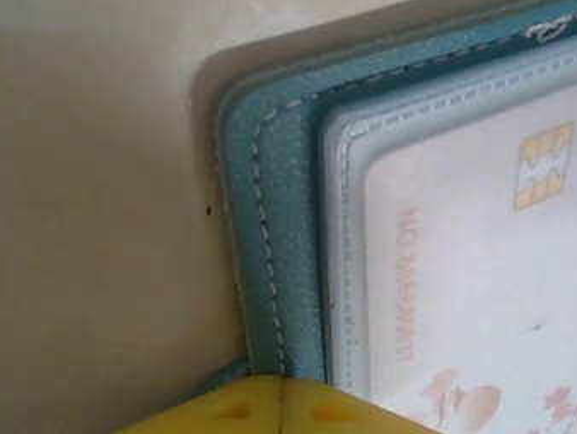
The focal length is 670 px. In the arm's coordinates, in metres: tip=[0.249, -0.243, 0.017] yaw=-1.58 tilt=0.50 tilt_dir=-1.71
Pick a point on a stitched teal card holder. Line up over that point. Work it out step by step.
Stitched teal card holder: at (262, 214)
Spot straight below the gripper: (266, 389)
Offset right in the image: about -0.002 m
Offset up in the image: about 0.033 m
Image right, in the arm's axes = (cos(yaw), sin(yaw)) = (cos(-1.58), sin(-1.58)) = (-0.009, -1.000)
Image up, in the arm's axes = (-sin(yaw), cos(yaw)) = (1.000, -0.009)
Move = offset right * image right + offset up * image up = -0.002 * (-0.009, -1.000) + 0.033 * (1.000, -0.009) = (0.033, 0.002) m
Target = tip + move = (0.249, -0.243) + (0.033, 0.002) = (0.282, -0.241) m
Length of the move = sqrt(0.033^2 + 0.002^2) = 0.033 m
Lined up before moving (within 0.02 m)? 0.033 >= 0.02, so no
